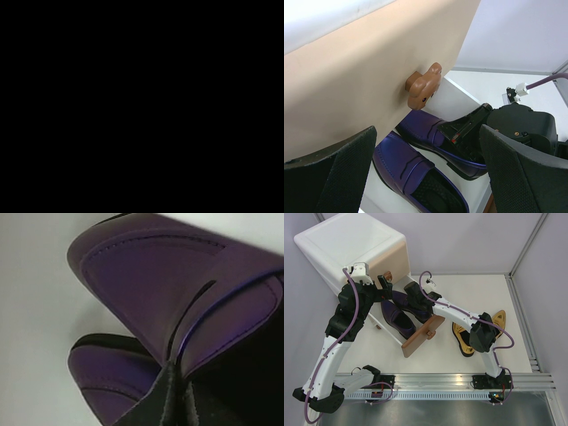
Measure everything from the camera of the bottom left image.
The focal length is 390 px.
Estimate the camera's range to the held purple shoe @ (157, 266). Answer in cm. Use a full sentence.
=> From the lens, the held purple shoe @ (157, 266) is about 19.9 centimeters away.
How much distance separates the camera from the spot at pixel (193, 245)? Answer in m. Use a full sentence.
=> Relative to the camera, the spot at pixel (193, 245) sits at a depth of 0.186 meters.
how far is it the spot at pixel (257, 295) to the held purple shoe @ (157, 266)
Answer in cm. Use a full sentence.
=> Taking depth into account, the spot at pixel (257, 295) and the held purple shoe @ (157, 266) are 7.2 centimeters apart.
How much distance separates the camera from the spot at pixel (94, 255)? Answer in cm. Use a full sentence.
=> Seen from the camera, the spot at pixel (94, 255) lies at a depth of 22.7 centimeters.
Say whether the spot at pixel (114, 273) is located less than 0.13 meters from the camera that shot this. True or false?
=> false
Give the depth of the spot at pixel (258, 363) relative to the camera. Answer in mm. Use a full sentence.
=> Along the camera's viewing axis, the spot at pixel (258, 363) is 163 millimeters out.
